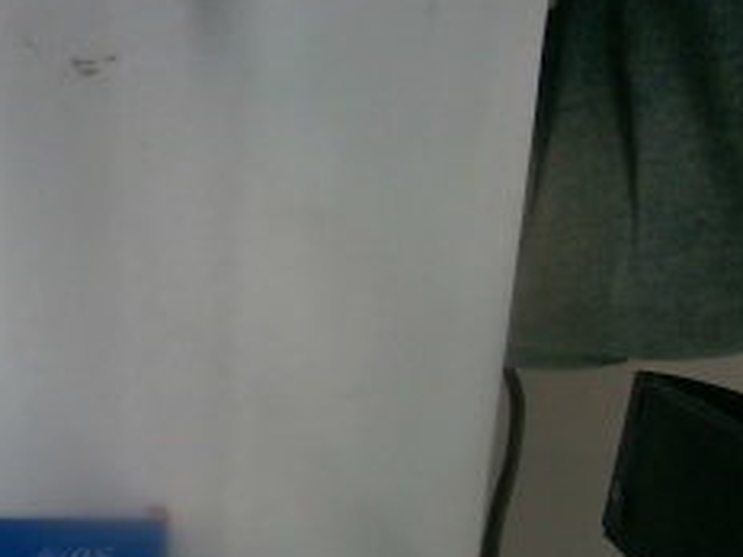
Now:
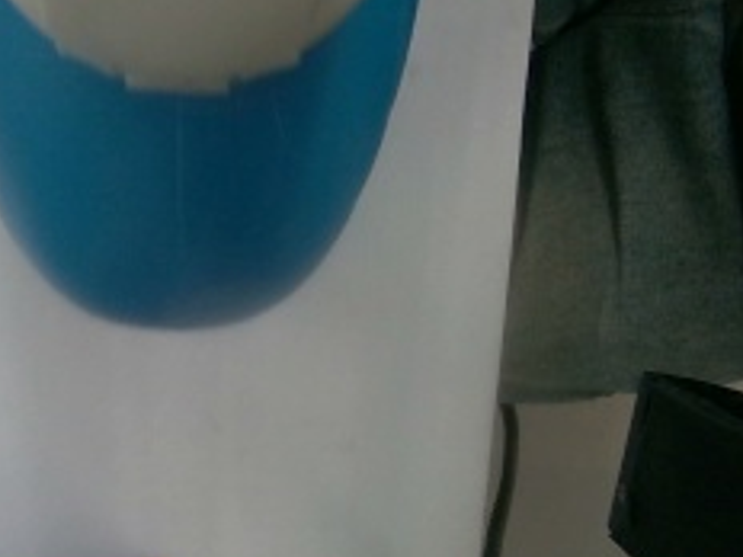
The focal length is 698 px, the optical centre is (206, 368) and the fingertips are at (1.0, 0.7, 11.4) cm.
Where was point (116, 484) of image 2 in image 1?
[122, 428]
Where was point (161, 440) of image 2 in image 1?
[168, 384]
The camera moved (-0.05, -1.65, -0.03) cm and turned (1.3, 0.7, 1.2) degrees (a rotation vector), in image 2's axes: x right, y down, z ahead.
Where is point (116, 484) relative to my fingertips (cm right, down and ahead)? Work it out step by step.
Same point in image 1: (122, 428)
Lens distortion: small
With the camera's turn undone = (122, 428) rotated by (-1.3, -0.7, -1.2) degrees = (115, 446)
Parallax in y = 446 - 484 = -38 px
Pixels from centre = 446 - 368 = 78 px
Depth = (focal length * move down - pixels from centre * move ahead) / parallax = (698 * (-1.65) - 78 * (-0.03)) / (-38) = (-1151.7 - (-2.34)) / (-38) = -1149.36 / (-38) = 30.2 cm
Right of the camera = (x - centre x) * depth / focal length = (116 - 206) * 30.2 / 698 = -3.9 cm
Down from the camera = (y - centre y) * depth / focal length = (484 - 368) * 30.2 / 698 = 5.0 cm
Offset = (right, down, depth) - fingertips = (-3.9, 5.0, 30.2) - (1.0, 0.7, 11.4) = (-4.9, 4.3, 18.8) cm
Between the fingers? no
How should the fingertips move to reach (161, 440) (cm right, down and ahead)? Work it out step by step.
Same point in image 1: (168, 384)
Lens distortion: small
With the camera's turn undone = (168, 384) rotated by (-1.3, -0.7, -1.2) degrees = (160, 401)
Parallax in y = 401 - 440 = -39 px
Pixels from centre = 401 - 368 = 33 px
Depth = (focal length * move down - pixels from centre * move ahead) / parallax = (698 * (-1.65) - 33 * (-0.03)) / (-39) = (-1151.7 - (-0.99)) / (-39) = -1150.71 / (-39) = 29.5 cm
Right of the camera = (x - centre x) * depth / focal length = (161 - 206) * 29.5 / 698 = -1.9 cm
Down from the camera = (y - centre y) * depth / focal length = (440 - 368) * 29.5 / 698 = 3.0 cm
Offset = (right, down, depth) - fingertips = (-1.9, 3.0, 29.5) - (1.0, 0.7, 11.4) = (-2.9, 2.3, 18.1) cm
Between the fingers? no
